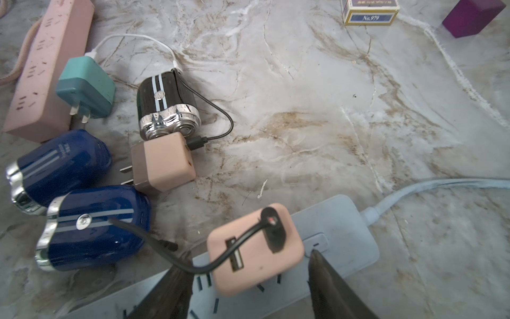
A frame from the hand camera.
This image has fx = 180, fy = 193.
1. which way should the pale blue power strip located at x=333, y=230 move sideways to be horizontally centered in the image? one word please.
left
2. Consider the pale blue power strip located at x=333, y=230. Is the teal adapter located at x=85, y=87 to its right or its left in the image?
left
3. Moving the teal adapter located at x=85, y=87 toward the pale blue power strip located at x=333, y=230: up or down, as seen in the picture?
down
